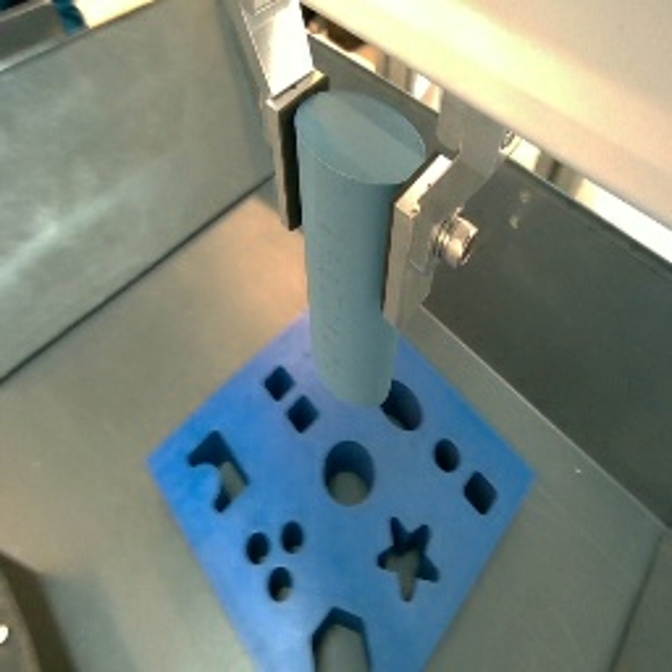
camera to the spot at x=51, y=405 distance pls
Use a full sentence. Answer: Measured from the camera, the spot at x=51, y=405 is 0.418 m away.
Could you tell me how far apart the spot at x=326, y=135 and the spot at x=334, y=295 really are? Use a full sentence. Answer: The Euclidean distance from the spot at x=326, y=135 to the spot at x=334, y=295 measures 0.040 m.
Can you see whether the spot at x=334, y=295 or the spot at x=395, y=447 is farther from the camera? Use a full sentence. Answer: As for the spot at x=334, y=295 and the spot at x=395, y=447, the farther away is the spot at x=395, y=447.
How much distance separates the camera from the spot at x=515, y=494? Use a full sentence. Answer: The distance from the camera to the spot at x=515, y=494 is 0.327 m.
How far does the spot at x=531, y=290 lie from the point of view of this shot? Use a full sentence. Answer: In camera coordinates, the spot at x=531, y=290 has a depth of 0.376 m.
Measure the spot at x=515, y=494 to the spot at x=531, y=290, straight line. Use a full sentence. Answer: The distance separating the spot at x=515, y=494 and the spot at x=531, y=290 is roughly 0.141 m.
What's the camera's distance to the spot at x=395, y=240? Use a full sentence. Answer: From where the picture was taken, the spot at x=395, y=240 is about 0.116 m away.
